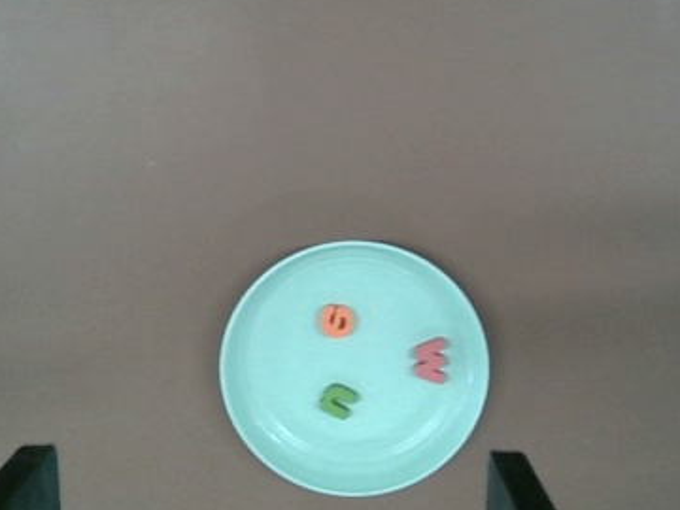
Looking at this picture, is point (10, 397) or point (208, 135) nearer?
point (208, 135)

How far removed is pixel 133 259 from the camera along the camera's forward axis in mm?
561

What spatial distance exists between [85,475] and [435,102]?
0.406 meters

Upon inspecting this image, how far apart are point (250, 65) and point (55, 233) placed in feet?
0.651

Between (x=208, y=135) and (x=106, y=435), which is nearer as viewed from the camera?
(x=208, y=135)

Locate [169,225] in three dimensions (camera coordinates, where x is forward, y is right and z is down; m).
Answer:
(0.555, -0.130, -0.023)

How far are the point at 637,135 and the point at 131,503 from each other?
0.489m

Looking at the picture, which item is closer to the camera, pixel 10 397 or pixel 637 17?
pixel 637 17

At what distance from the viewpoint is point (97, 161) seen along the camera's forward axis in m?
0.546

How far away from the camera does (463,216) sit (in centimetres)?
54.8

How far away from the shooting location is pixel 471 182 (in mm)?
543

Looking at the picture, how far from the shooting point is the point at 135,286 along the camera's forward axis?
0.566 metres

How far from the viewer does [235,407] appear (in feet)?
1.832

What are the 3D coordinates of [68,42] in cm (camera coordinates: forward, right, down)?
(52.7, -20.1, -15.8)

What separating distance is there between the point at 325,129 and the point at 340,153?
0.021 meters

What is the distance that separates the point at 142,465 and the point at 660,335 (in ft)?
1.372

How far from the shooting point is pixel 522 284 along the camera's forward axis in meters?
0.558

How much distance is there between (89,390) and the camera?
58.5 cm

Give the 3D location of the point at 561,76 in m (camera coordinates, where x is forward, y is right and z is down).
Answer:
(0.525, 0.161, -0.130)

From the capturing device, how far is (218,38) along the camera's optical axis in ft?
1.720

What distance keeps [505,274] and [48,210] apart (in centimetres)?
35.2
